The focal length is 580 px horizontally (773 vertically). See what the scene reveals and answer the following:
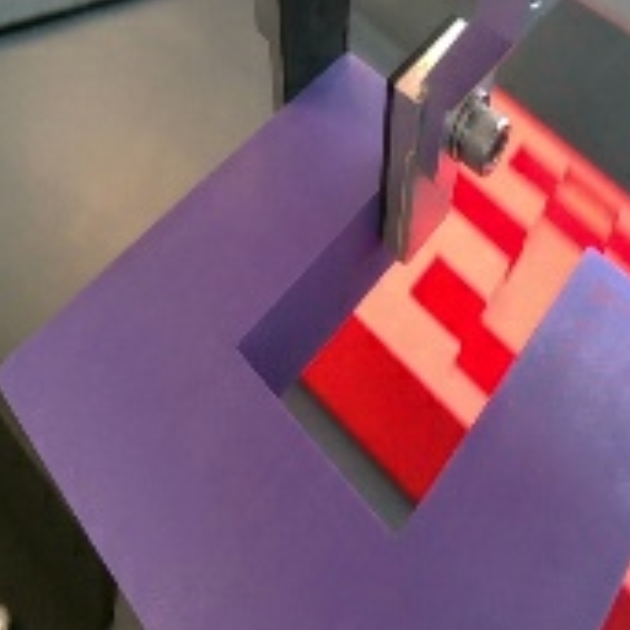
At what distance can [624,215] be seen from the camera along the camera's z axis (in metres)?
0.375

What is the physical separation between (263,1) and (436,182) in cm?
7.2

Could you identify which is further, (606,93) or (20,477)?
(606,93)

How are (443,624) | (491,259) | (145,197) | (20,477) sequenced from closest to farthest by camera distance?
1. (443,624)
2. (20,477)
3. (491,259)
4. (145,197)

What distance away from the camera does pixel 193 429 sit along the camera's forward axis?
15.1cm

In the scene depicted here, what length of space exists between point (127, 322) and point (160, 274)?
0.56 inches

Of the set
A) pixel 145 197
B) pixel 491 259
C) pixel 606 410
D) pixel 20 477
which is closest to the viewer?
pixel 606 410

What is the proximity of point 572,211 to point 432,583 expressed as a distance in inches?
12.09

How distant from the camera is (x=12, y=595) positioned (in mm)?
204

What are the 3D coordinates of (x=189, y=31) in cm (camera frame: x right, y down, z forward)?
(-9.5, -16.3, 43.4)

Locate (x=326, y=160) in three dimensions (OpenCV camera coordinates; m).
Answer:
(0.004, -0.039, 0.191)

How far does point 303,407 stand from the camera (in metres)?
0.289

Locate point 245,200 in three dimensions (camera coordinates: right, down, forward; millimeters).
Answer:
(-22, -27, 183)

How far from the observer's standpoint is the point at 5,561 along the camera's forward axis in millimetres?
209

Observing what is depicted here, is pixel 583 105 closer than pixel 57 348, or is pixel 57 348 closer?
pixel 57 348

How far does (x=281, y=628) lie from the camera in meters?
0.131

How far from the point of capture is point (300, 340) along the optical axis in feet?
0.640

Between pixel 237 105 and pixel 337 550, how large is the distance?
0.314 meters

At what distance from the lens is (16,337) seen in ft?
0.861

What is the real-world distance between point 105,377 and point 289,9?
10.4 cm

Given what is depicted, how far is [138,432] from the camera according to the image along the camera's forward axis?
151mm

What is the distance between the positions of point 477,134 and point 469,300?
13.6cm

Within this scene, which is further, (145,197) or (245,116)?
(245,116)
